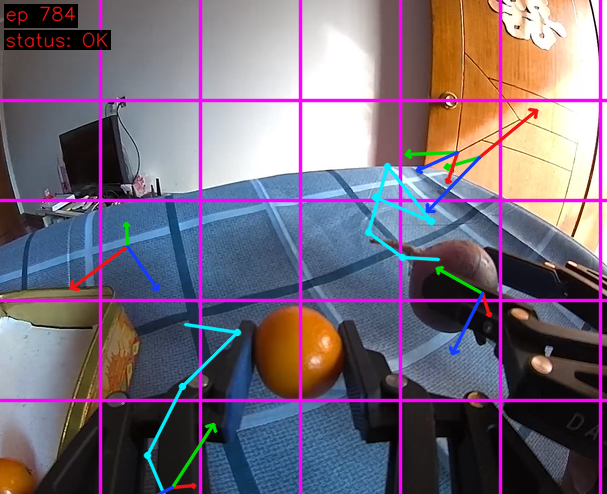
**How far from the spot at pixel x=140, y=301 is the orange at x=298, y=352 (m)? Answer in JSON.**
{"result_m": 0.192}

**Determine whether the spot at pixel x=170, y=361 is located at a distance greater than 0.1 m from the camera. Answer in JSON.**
{"result": true}

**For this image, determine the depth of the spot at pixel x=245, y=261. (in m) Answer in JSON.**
{"result_m": 0.259}

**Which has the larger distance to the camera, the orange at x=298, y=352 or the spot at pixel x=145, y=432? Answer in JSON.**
{"result": "orange at x=298, y=352"}

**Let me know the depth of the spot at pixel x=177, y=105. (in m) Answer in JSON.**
{"result_m": 1.210}

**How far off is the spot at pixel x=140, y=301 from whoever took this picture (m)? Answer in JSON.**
{"result_m": 0.215}

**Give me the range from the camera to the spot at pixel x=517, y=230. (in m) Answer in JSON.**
{"result_m": 0.268}

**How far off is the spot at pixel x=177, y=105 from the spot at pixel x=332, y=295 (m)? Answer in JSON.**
{"result_m": 1.429}

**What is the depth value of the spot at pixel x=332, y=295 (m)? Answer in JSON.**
{"result_m": 0.235}

